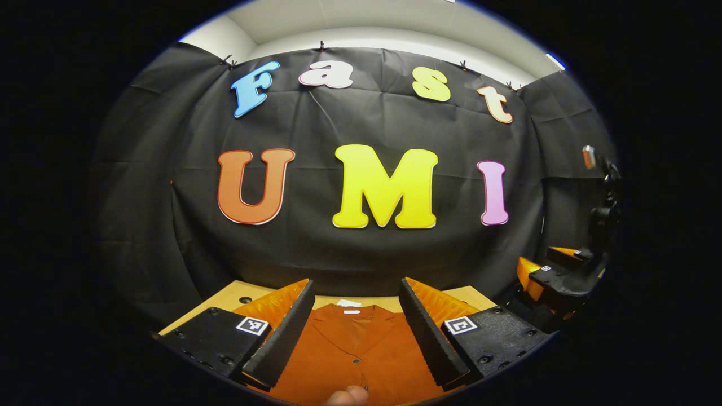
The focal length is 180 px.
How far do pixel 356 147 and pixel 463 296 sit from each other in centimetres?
76.1

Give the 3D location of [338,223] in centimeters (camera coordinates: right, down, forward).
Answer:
(-6.8, 5.9, 56.1)

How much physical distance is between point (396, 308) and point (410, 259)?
8.52 inches

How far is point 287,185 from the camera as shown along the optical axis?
55.6cm

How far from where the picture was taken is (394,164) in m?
0.567

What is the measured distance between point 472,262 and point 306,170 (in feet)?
2.464

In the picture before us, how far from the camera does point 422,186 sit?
56.9 centimetres

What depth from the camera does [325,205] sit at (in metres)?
0.560

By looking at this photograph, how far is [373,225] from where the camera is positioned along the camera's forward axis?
22.32 inches

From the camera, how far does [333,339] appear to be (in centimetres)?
37.4

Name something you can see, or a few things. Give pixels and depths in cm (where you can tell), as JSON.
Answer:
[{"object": "small white neck label", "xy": [351, 311], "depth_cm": 53.0}, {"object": "garment", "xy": [361, 349]}]

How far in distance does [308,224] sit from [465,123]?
74.0 cm

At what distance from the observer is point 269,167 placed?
21.70 inches

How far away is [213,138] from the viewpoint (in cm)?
51.6

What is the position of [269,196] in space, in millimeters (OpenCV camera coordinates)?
(-301, -40, 551)
